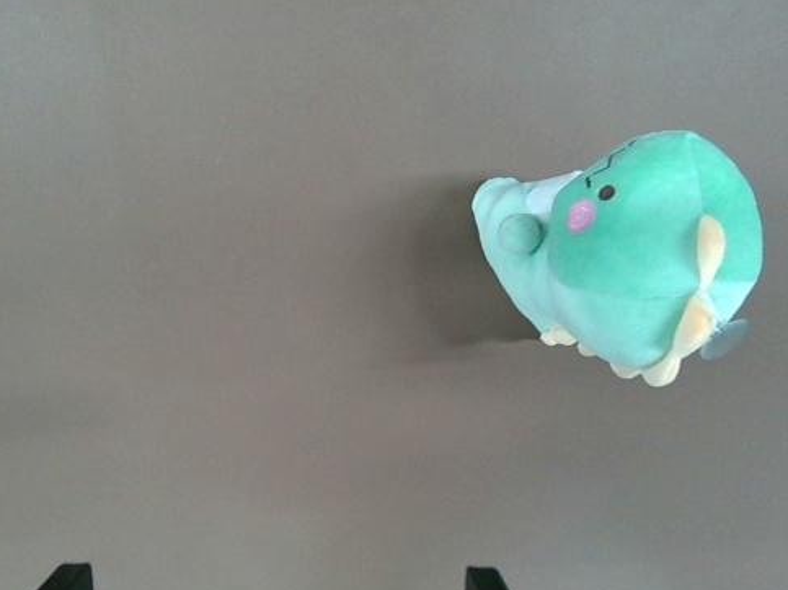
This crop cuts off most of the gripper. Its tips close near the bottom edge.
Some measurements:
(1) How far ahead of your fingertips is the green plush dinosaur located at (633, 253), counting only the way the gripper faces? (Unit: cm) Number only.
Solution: 15.6
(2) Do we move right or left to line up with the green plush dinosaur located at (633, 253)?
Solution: right
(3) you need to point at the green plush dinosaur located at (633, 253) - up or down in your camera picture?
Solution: up
